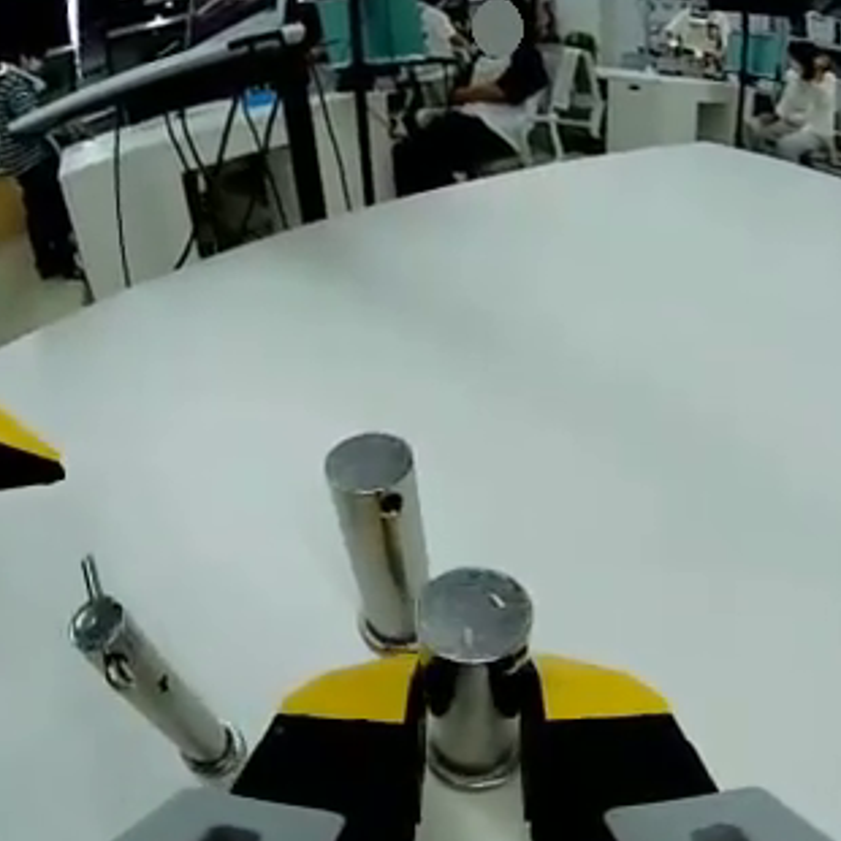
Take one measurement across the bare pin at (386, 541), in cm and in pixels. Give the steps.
True span: about 1.8 cm
Edge pixels: (348, 550), (422, 533)
Span in the image = sqrt((422 - 348)^2 + (550 - 533)^2) = 76 px
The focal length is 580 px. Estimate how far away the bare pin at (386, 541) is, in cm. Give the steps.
Depth = focal length * true span / span in the image = 580 * 1.8 / 76 = 13.7 cm
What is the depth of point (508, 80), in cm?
212.5
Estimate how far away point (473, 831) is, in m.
0.108
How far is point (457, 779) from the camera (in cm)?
11.8
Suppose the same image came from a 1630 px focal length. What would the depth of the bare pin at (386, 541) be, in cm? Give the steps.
Depth = focal length * true span / span in the image = 1630 * 1.8 / 76 = 38.6 cm
